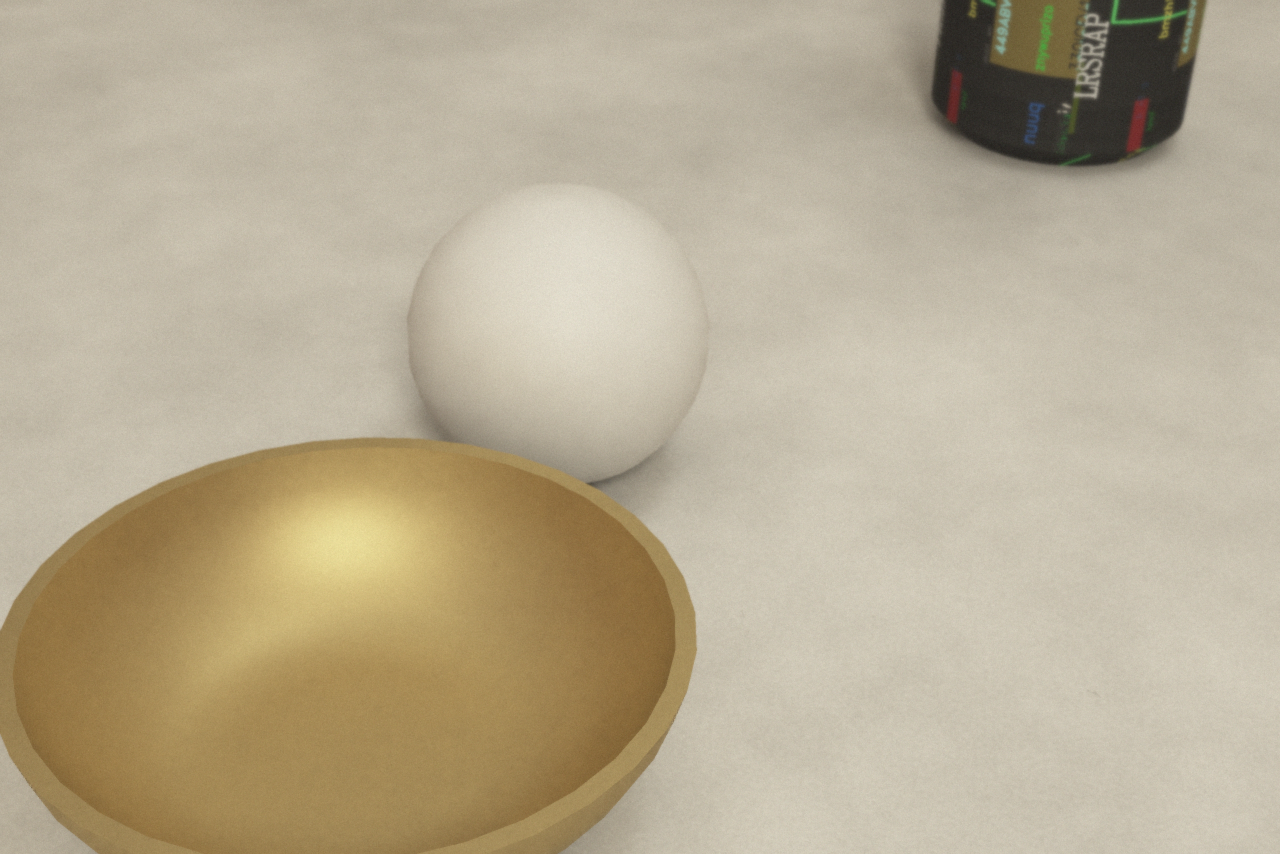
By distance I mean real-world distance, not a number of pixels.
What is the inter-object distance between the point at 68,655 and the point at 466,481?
0.222 ft

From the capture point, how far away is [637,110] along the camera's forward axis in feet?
1.61

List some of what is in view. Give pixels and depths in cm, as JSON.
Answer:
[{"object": "bowl", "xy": [347, 657], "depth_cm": 29.2}]

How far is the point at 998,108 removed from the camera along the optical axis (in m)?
0.46

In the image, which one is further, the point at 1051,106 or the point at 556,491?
the point at 1051,106

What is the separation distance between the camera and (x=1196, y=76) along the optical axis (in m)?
0.52

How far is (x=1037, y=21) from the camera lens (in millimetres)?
443

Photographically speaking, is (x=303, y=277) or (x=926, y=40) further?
(x=926, y=40)

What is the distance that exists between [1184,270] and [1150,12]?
0.07 meters

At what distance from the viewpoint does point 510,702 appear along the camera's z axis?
0.932ft

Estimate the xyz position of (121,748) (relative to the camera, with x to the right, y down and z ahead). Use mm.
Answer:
(-75, 46, 266)

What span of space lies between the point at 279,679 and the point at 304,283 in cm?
13.9

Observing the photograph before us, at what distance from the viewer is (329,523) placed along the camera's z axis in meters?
0.30

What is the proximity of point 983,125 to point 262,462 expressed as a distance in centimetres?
23.8

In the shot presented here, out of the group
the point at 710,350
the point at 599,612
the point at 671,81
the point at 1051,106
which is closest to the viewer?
the point at 599,612

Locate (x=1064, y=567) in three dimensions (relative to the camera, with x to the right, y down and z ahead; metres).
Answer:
(0.075, 0.025, 0.323)

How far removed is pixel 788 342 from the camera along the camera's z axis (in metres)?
0.39

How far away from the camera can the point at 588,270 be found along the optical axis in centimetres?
30.9
